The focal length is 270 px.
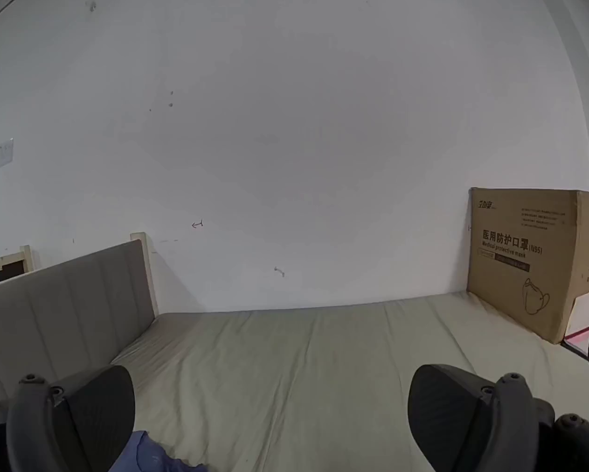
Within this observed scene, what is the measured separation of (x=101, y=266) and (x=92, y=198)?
1.767 feet

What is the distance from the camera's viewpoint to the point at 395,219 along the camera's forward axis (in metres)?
1.09

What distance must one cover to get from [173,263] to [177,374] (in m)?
0.56

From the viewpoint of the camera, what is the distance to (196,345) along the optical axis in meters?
0.81

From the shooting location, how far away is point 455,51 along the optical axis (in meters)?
0.96

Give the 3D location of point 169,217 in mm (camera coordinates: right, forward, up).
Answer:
(-531, 1054, 82)

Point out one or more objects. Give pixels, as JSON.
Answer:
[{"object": "grey padded headboard", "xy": [6, 334]}]

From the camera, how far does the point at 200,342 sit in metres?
0.82

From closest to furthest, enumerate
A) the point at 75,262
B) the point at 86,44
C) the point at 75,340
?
the point at 75,340, the point at 75,262, the point at 86,44

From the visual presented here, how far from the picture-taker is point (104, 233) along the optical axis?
3.442 feet

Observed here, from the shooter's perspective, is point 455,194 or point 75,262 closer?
point 75,262

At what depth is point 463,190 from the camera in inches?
42.45

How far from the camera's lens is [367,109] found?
101.8cm

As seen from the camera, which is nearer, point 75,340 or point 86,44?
point 75,340

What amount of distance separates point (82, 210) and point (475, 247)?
191.1cm

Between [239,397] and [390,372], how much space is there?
1.289 ft

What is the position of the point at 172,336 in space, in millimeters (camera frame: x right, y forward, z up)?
(-446, 865, -371)

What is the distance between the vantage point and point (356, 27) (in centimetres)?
95.1
